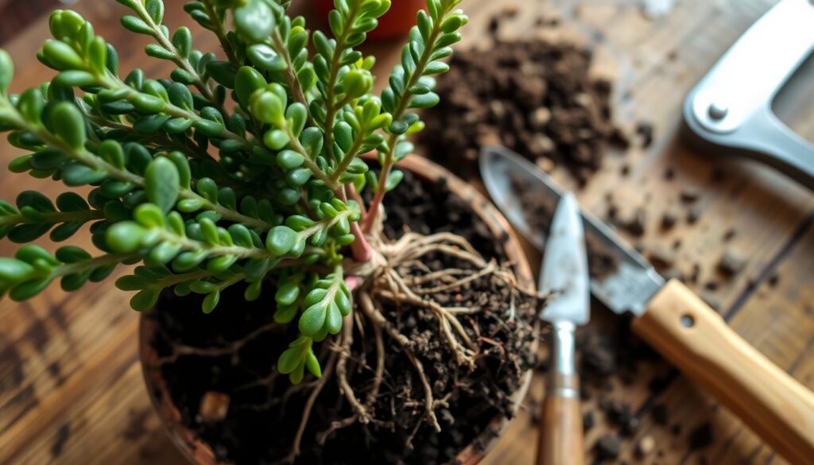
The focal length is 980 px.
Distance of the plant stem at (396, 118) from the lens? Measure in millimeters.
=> roughly 322mm
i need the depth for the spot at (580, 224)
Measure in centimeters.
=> roughly 46.2cm
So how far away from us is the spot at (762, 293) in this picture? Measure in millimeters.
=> roughly 481mm
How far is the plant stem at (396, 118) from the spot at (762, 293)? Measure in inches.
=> roughly 9.8in
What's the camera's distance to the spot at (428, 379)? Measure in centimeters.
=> roughly 35.7cm
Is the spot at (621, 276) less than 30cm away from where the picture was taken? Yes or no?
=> no
